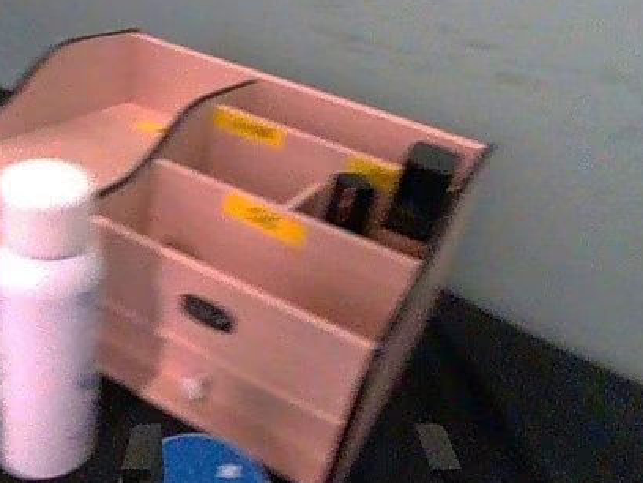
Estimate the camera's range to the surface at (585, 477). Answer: around 35 centimetres
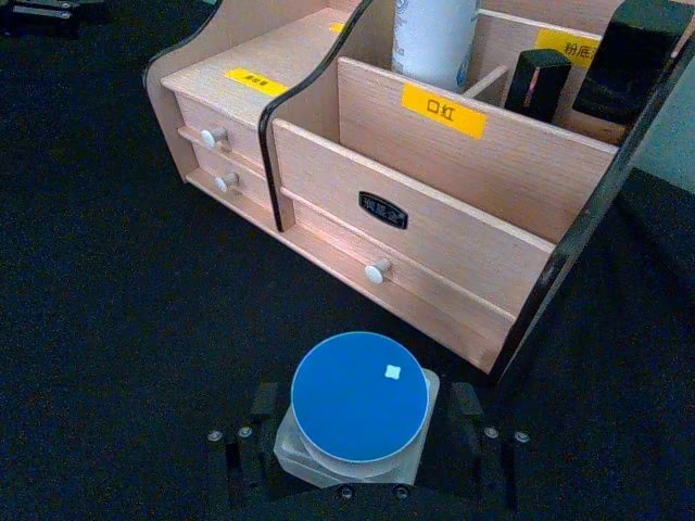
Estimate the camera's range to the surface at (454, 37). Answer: around 22 centimetres
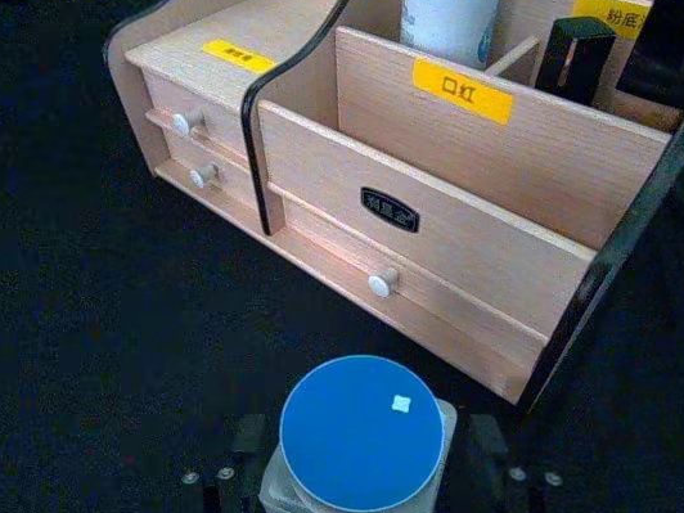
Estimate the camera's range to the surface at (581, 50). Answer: around 20 centimetres
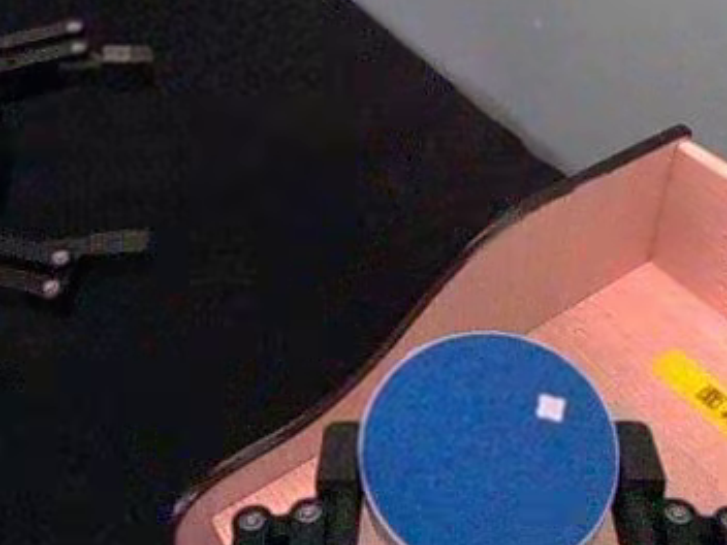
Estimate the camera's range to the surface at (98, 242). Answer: around 27 centimetres
